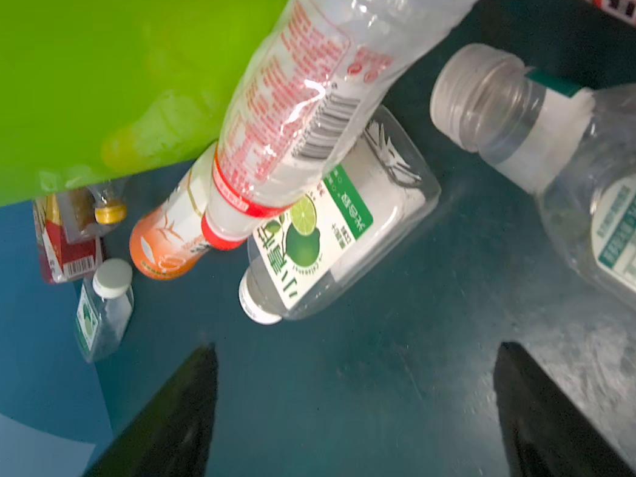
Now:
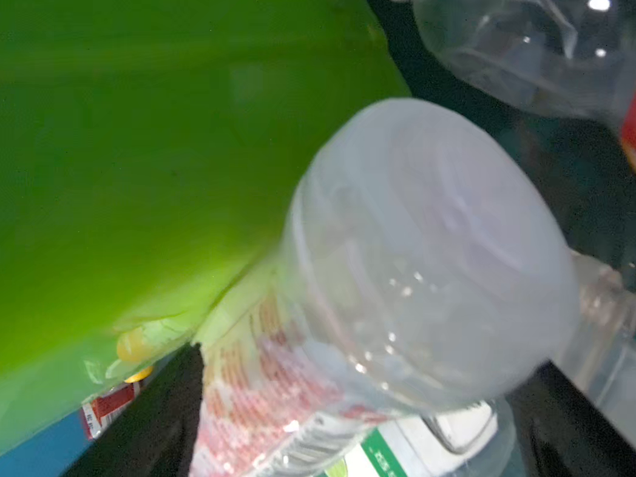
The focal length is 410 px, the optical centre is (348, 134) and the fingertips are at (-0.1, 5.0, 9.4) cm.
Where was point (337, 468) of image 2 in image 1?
[305, 220]
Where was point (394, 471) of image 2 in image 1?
[354, 204]
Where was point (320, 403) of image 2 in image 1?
[336, 63]
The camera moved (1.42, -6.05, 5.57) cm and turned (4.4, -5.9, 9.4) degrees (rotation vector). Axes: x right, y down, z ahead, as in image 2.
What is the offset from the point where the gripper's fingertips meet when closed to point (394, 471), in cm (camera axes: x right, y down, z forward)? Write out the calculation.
Same point in image 1: (354, 204)
Lens distortion: small
Without the rotation = (354, 204) rotated by (-4.4, 5.9, -9.4) degrees = (411, 232)
Disparity in y = 232 - 471 = -239 px
Pixels from centre = 232 - 134 = 98 px
Depth = (focal length × move down - pixels from centre × move ahead) / disparity = (410 × (-6.05) - 98 × 5.57) / (-239) = (-2480.5 - 545.86) / (-239) = -3026.36 / (-239) = 12.7 cm
Right of the camera ≈ 1.4 cm
Down from the camera ≈ 9.8 cm
Offset = (right, down, depth) - fingertips = (1.4, 9.8, 12.7) - (-0.1, 5.0, 9.4) = (1.5, 4.8, 3.3) cm
Would closing now pinch that exact spot? no
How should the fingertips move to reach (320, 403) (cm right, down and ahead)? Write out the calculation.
Same point in image 1: (336, 63)
Lens distortion: small
Without the rotation = (336, 63) rotated by (-4.4, 5.9, -9.4) degrees = (369, 94)
Disparity in y = 94 - 403 = -309 px
Pixels from centre = 94 - 134 = -40 px
Depth = (focal length × move down - pixels from centre × move ahead) / disparity = (410 × (-6.05) - (-40) × 5.57) / (-309) = (-2480.5 - (-222.8)) / (-309) = -2257.7 / (-309) = 7.3 cm
Right of the camera ≈ -0.5 cm
Down from the camera ≈ 4.5 cm
Offset = (right, down, depth) - fingertips = (-0.5, 4.5, 7.3) - (-0.1, 5.0, 9.4) = (-0.4, -0.5, -2.1) cm
Would closing now pinch that exact spot? maybe
